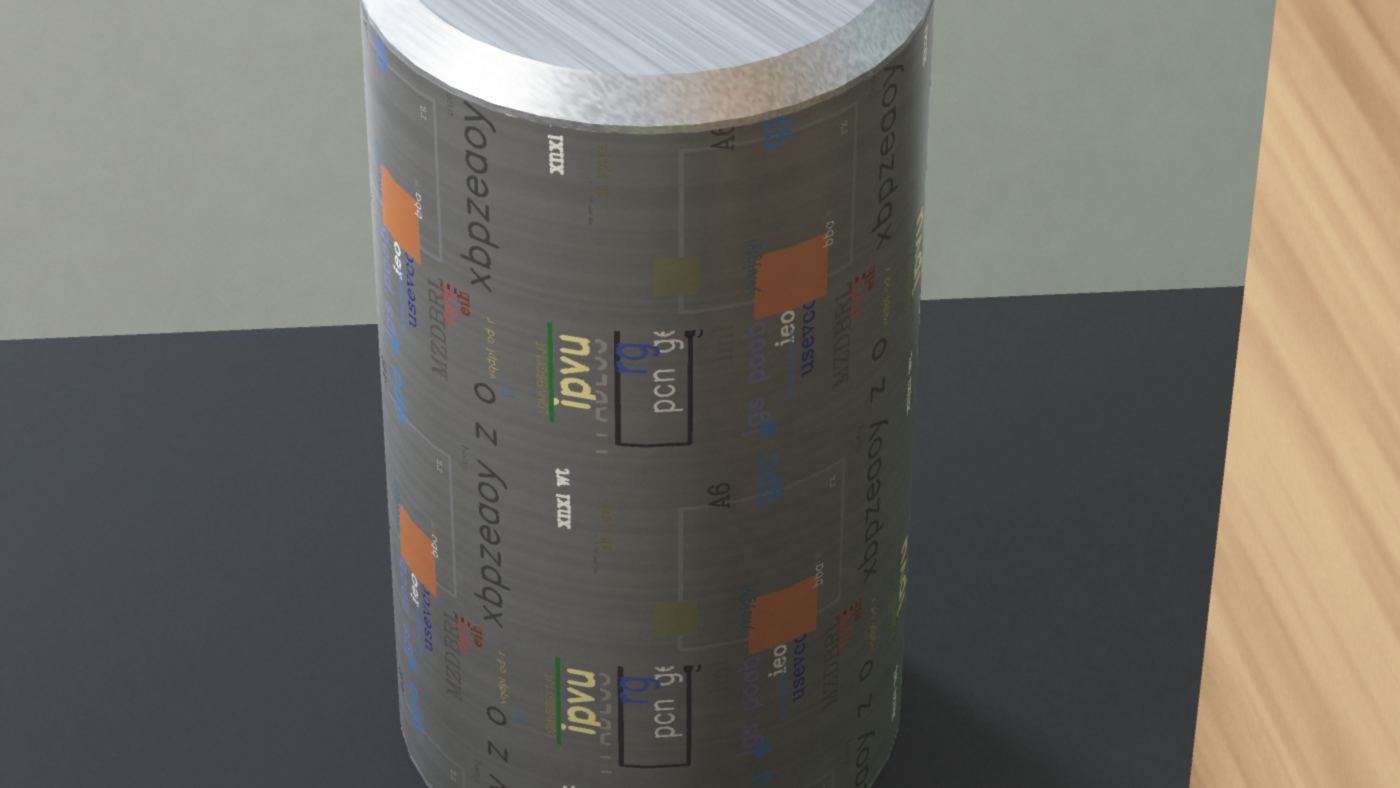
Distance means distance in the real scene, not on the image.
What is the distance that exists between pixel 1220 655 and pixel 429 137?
0.109 meters

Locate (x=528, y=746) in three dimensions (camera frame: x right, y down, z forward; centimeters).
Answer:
(-2.1, 4.3, 49.5)

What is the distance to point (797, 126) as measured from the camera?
0.439m

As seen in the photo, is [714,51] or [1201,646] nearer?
[714,51]

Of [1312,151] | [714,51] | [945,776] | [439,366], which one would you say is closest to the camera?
[1312,151]

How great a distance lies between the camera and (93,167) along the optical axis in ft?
2.799

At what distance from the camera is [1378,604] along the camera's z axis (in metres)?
0.351

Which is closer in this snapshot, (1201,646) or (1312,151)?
(1312,151)

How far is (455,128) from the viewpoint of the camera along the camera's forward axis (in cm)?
44.2

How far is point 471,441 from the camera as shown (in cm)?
47.0

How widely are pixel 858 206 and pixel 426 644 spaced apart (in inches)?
3.44

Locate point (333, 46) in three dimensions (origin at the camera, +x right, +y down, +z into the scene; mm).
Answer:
(-77, -73, 839)

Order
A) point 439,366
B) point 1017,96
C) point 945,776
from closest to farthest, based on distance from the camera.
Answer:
point 439,366 < point 945,776 < point 1017,96

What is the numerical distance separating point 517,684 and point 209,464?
101 millimetres

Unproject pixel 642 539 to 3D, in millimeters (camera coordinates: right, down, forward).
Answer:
(-7, 17, 469)

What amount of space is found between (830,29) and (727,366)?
41 mm

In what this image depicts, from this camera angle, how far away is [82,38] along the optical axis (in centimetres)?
83.3

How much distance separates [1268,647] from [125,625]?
21.0 centimetres

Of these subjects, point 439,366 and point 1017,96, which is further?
point 1017,96

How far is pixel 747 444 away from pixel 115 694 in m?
0.116

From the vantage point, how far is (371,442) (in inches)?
22.77

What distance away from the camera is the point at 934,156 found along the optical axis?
2.849 ft

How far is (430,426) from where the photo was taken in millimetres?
475
